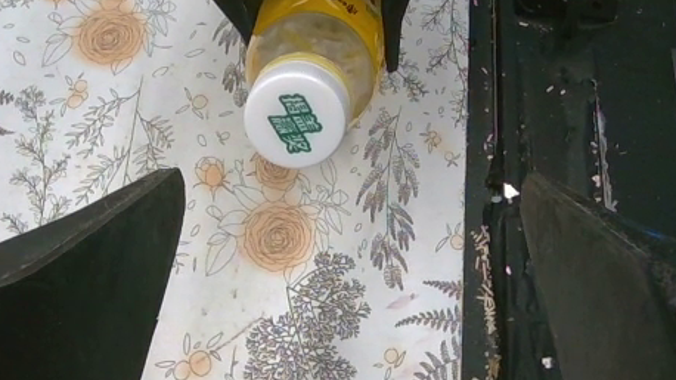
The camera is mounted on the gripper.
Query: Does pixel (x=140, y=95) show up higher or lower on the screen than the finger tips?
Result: higher
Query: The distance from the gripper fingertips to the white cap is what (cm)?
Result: approximately 2.8 centimetres
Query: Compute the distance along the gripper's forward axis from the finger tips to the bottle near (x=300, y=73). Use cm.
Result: approximately 2.9 centimetres
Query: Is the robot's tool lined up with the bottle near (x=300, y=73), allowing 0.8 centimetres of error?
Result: no
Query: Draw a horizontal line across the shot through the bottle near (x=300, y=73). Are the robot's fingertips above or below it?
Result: below
